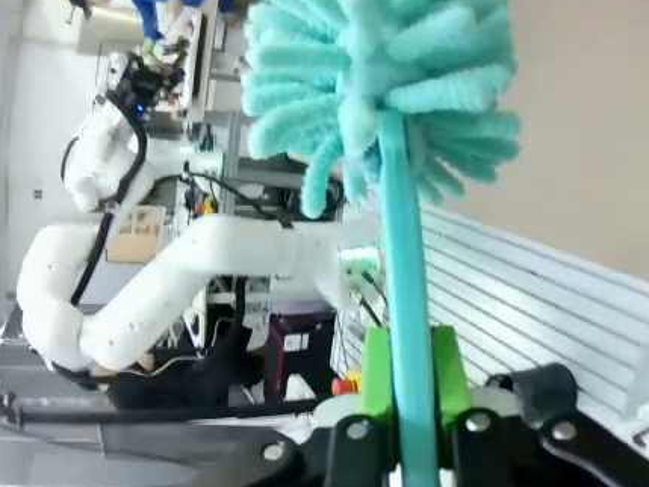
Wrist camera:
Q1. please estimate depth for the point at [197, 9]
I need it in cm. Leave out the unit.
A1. 236.1

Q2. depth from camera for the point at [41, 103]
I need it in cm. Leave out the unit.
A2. 535.0

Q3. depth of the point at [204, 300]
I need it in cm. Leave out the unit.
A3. 260.5

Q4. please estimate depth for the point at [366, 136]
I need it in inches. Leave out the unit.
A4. 5.2

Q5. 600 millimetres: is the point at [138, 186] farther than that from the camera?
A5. Yes.

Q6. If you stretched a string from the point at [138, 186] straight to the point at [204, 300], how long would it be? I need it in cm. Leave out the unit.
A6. 156.1

